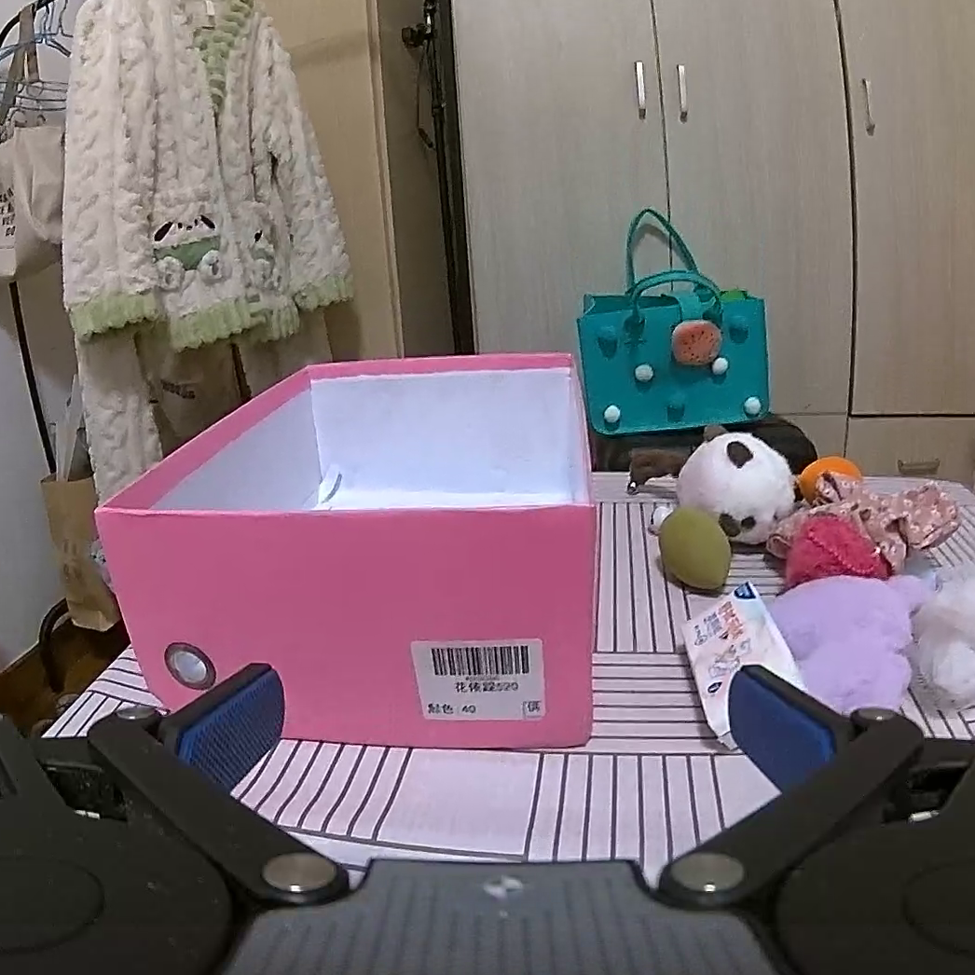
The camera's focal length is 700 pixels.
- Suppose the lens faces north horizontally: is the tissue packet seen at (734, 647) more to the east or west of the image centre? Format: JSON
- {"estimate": "east"}
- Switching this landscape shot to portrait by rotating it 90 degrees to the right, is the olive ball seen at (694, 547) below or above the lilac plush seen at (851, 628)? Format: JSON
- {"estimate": "above"}
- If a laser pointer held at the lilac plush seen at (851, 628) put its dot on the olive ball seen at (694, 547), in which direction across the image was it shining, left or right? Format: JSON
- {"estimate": "left"}
